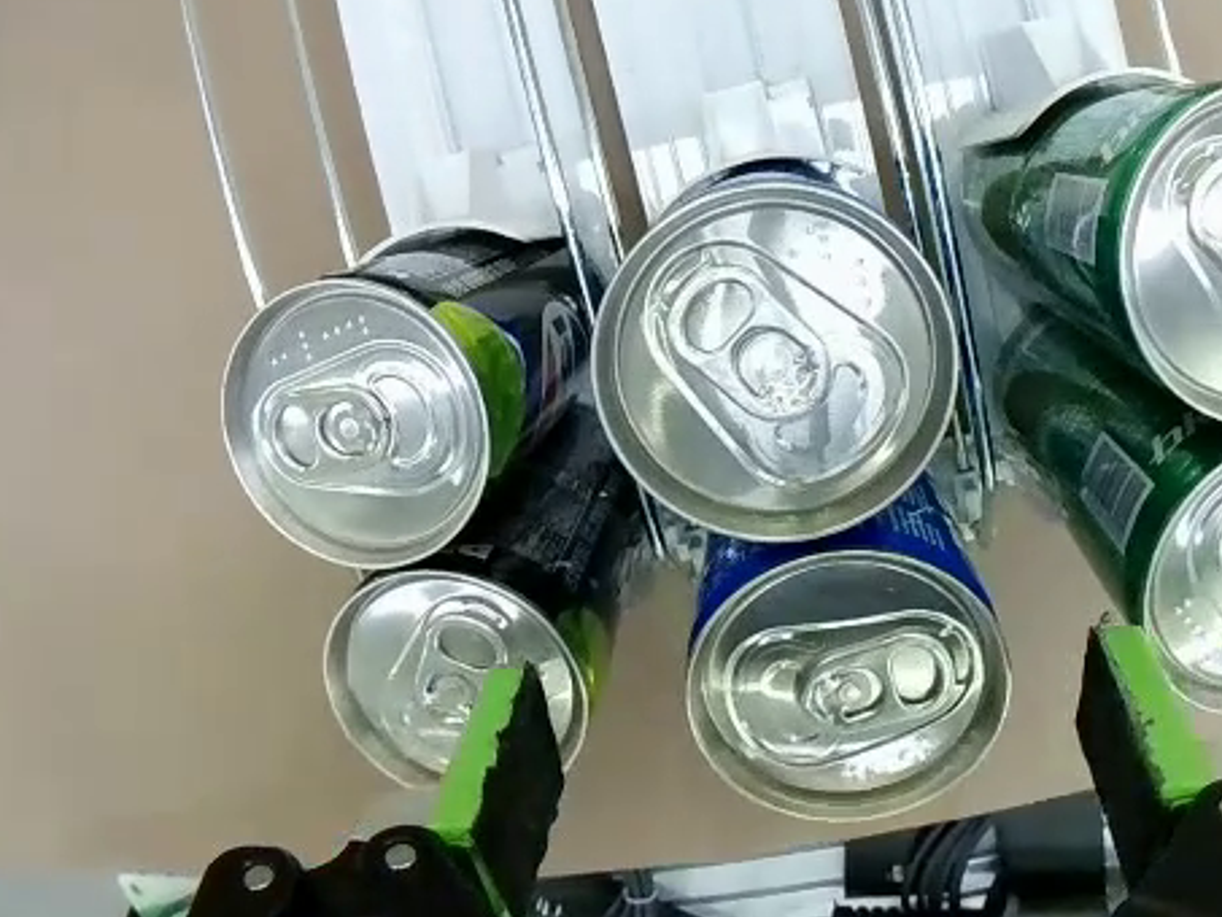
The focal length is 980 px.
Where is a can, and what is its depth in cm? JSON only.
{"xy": [775, 346], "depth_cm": 13.3}
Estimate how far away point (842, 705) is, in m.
0.148
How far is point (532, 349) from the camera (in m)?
0.185
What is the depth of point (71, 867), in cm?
36.2
